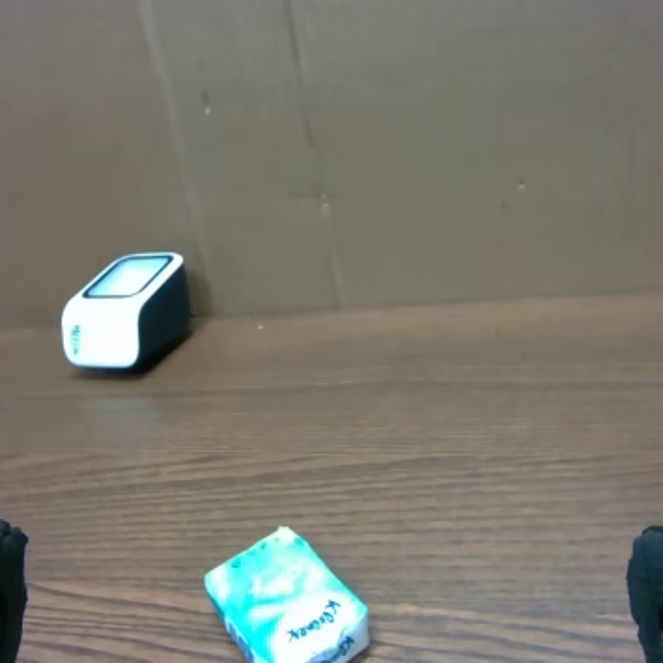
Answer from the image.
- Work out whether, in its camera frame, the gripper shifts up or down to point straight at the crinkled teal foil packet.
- down
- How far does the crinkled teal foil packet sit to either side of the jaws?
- 2.2 centimetres left
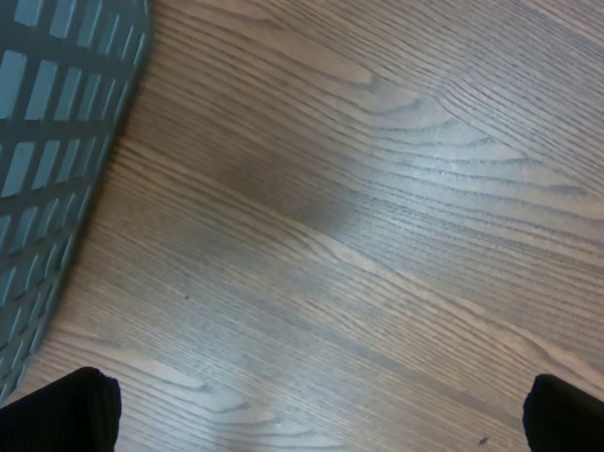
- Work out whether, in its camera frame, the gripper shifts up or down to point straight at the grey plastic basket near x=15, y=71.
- up
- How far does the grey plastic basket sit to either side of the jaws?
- 11.3 centimetres left
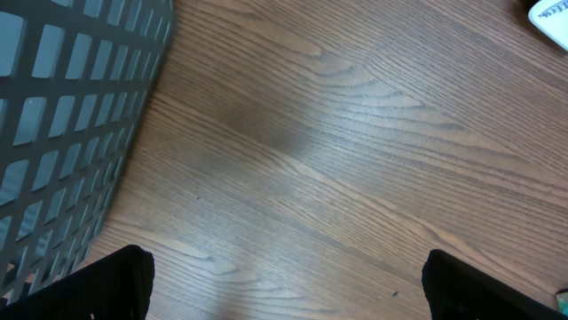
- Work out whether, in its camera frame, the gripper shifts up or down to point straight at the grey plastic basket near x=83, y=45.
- up
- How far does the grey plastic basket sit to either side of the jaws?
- 11.3 centimetres left
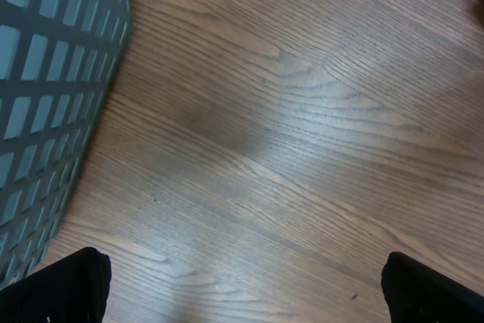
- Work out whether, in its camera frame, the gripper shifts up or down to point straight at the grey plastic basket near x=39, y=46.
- up
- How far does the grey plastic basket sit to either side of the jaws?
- 11.3 centimetres left
